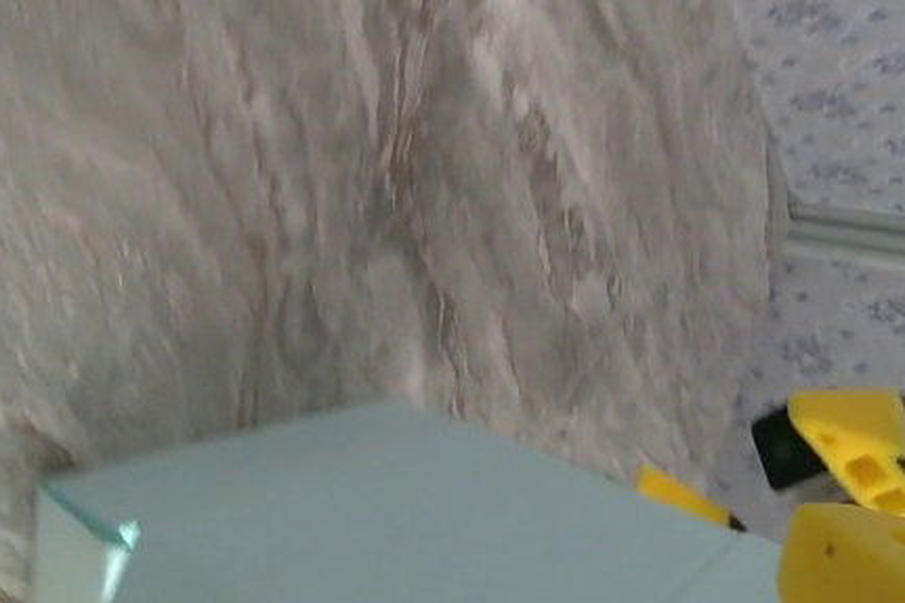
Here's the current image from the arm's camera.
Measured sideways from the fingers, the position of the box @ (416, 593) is 11 millimeters to the right.
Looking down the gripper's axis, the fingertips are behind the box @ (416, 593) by 66 millimeters.
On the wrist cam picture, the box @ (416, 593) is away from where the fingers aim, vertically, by 83 millimeters down.
